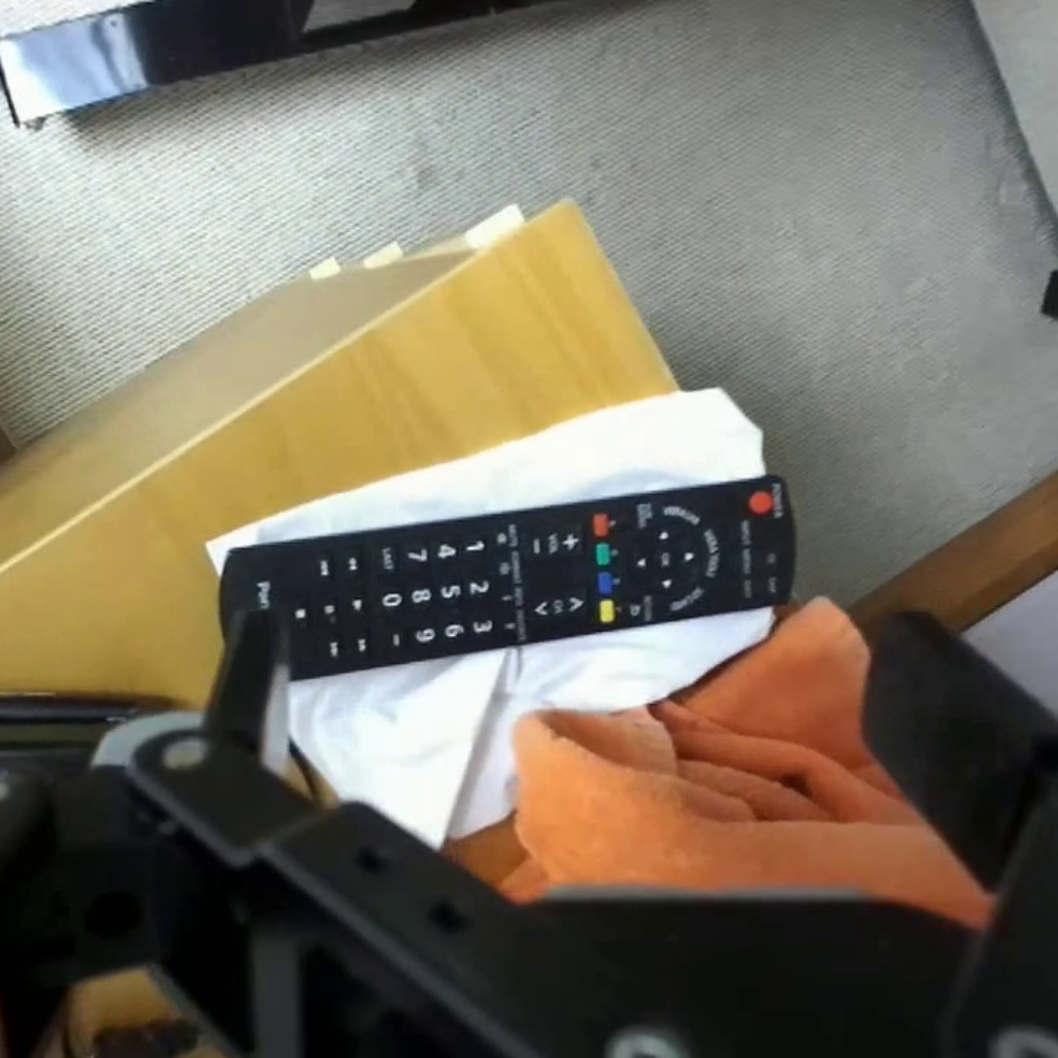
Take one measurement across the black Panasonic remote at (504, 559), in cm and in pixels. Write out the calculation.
Actual size ≈ 4.6 cm
Edges: (499, 515), (516, 643)
Size in pixels = √((516 - 499)² + (643 - 515)²) = 129 px
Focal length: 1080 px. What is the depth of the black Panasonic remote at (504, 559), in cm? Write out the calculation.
Depth = focal length × actual size / size in pixels = 1080 × 4.6 / 129 = 38.5 cm
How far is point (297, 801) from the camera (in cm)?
10.6
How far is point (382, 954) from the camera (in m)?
0.081
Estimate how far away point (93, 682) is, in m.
0.387
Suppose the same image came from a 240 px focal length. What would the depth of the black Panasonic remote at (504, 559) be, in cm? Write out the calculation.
Depth = focal length × actual size / size in pixels = 240 × 4.6 / 129 = 8.6 cm
